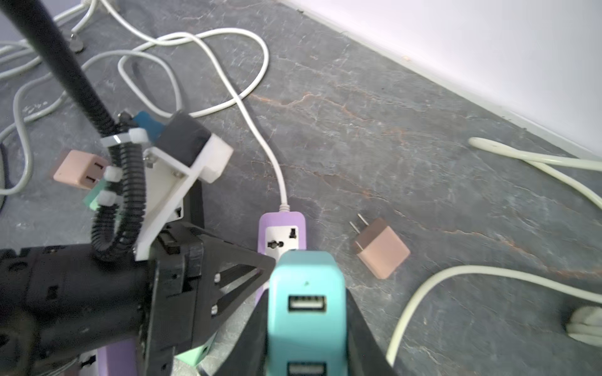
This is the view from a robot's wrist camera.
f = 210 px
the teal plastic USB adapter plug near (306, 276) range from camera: 7.0 centimetres.
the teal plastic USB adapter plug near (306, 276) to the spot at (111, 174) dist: 12.7 centimetres.
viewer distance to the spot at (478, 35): 27.7 centimetres.
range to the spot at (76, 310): 10.6 centimetres.
